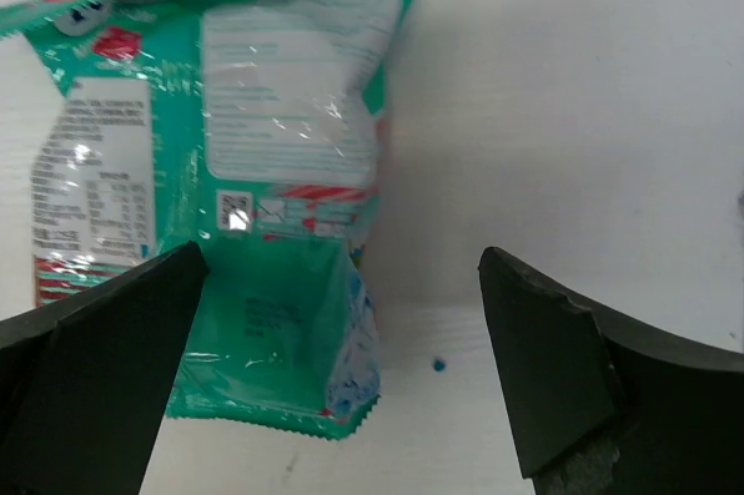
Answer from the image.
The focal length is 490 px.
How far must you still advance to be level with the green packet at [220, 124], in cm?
approximately 2.9 centimeters
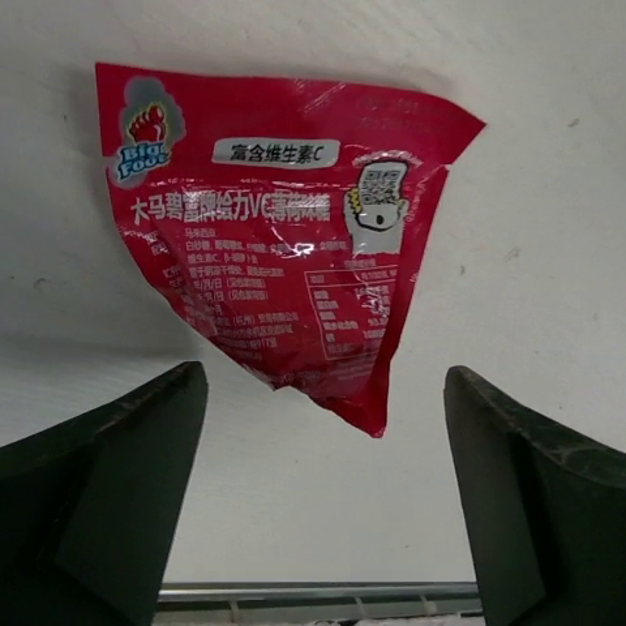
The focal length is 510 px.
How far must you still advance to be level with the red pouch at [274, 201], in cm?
approximately 2.2 centimeters
